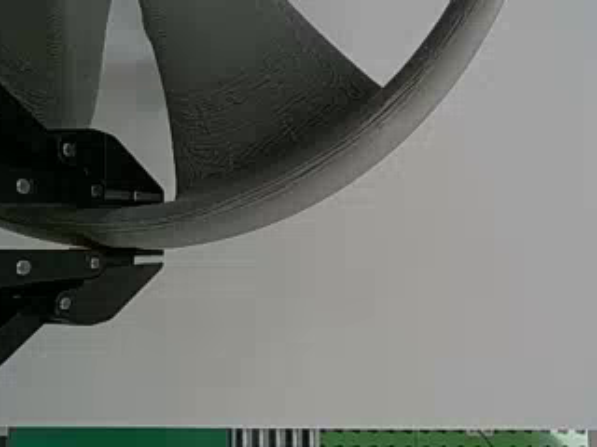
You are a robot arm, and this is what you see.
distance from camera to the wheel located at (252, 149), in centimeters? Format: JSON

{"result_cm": 14.2}

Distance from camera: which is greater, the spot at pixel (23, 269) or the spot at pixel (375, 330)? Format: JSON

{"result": "spot at pixel (375, 330)"}

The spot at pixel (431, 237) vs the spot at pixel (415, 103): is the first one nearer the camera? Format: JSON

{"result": false}

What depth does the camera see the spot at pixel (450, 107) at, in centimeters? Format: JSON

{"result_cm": 31.8}

